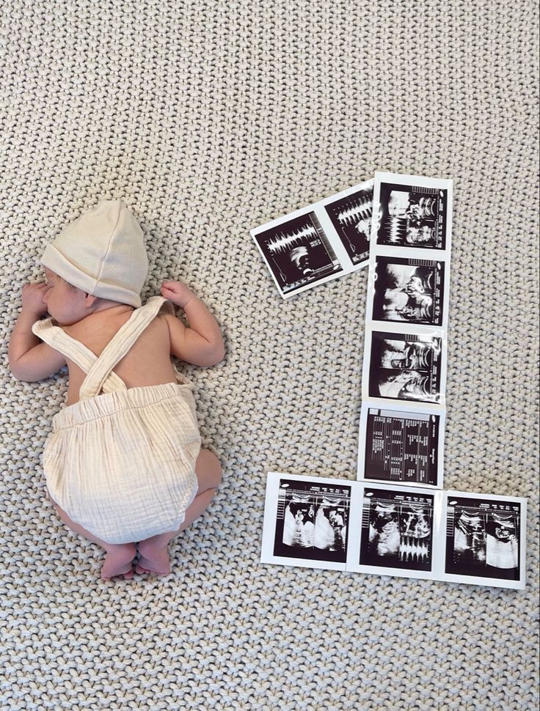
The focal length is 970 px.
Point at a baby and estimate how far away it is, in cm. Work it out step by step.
Pixel: (117, 391)
Opposite edges: (91, 212), (147, 572)
Span in pixels = √((147 − 91)² + (572 − 212)²) = 364 px
Physical span ≈ 42.5 cm
Distance from the camera = focal length × physical span ÷ span in pixels = 970 × 42.5 ÷ 364 = 113.3 cm
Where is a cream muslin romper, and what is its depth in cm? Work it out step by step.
Pixel: (120, 441)
Opposite edges: (116, 333), (136, 540)
Span in pixels = √((136 − 116)² + (540 − 333)²) = 208 px
Physical span ≈ 23.5 cm
Distance from the camera = focal length × physical span ÷ span in pixels = 970 × 23.5 ÷ 208 = 109.6 cm
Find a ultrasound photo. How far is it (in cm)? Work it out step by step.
Pixel: (298, 252)
Opposite edges: (259, 232), (334, 273)
Span in pixels = √((334 − 259)² + (273 − 232)²) = 85 px
Physical span ≈ 10.9 cm
Distance from the camera = focal length × physical span ÷ span in pixels = 970 × 10.9 ÷ 85 = 124.4 cm
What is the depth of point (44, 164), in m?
1.23
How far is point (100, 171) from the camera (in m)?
1.23
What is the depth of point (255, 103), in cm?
125.4
